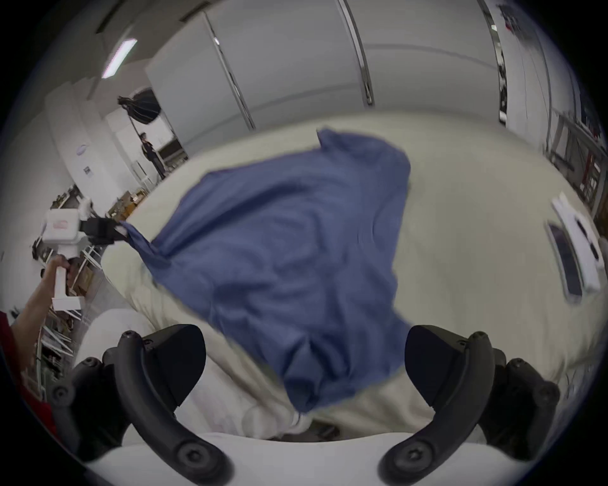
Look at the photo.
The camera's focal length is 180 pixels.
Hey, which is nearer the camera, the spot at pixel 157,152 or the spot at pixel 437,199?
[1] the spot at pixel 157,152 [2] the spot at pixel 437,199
2
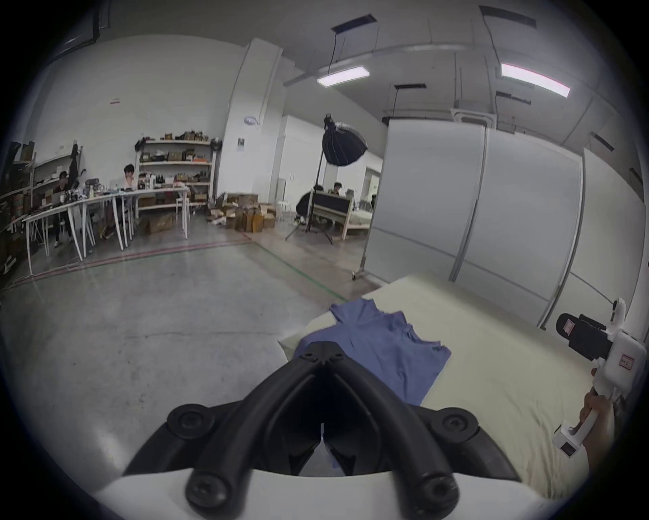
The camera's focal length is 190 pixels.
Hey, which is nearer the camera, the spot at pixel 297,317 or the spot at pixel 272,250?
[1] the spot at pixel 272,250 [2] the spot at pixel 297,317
2
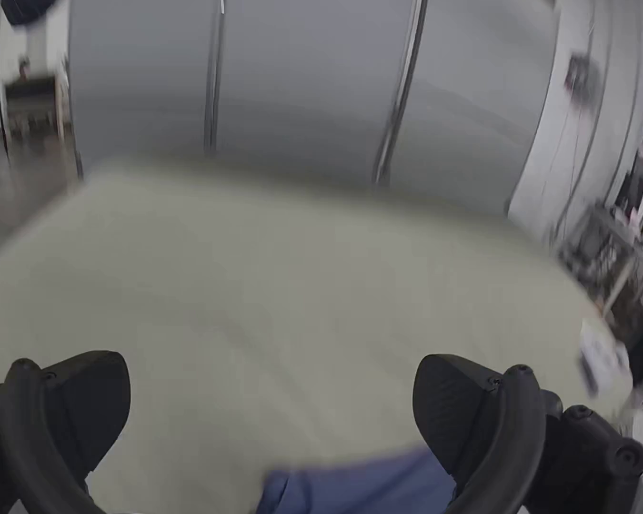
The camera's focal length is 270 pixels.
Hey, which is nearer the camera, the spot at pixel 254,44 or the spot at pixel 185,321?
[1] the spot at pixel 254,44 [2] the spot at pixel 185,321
2
